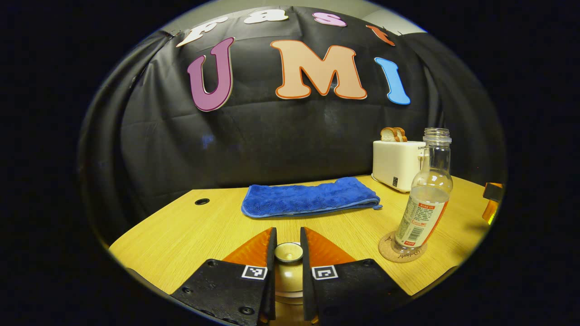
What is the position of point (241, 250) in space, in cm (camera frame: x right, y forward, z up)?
(-3.8, 9.1, -7.5)

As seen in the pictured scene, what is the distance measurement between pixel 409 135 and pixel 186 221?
89.2 cm

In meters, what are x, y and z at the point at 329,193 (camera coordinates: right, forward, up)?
(0.098, 0.338, -0.077)

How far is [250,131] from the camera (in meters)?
0.472

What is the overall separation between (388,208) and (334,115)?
374 mm

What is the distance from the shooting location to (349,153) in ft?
1.655

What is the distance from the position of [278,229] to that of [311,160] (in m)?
0.317

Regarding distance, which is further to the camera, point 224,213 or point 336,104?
point 336,104

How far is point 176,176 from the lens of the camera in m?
0.485

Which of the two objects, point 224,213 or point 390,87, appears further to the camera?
point 390,87

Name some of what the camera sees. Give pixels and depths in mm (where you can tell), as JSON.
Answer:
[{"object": "wooden table", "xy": [190, 233], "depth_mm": 230}, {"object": "water bottle", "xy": [425, 194]}, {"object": "blue towel", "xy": [310, 197], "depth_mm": 324}, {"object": "teacup lid", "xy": [288, 252], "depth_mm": 99}, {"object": "cork coaster", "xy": [401, 252]}]

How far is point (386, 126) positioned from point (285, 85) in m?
0.431

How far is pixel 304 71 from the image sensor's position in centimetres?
40.1

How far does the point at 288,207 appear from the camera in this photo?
29.4 cm

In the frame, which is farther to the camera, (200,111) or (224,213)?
(200,111)

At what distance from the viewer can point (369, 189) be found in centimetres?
32.8

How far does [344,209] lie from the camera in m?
0.303

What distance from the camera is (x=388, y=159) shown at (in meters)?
0.382
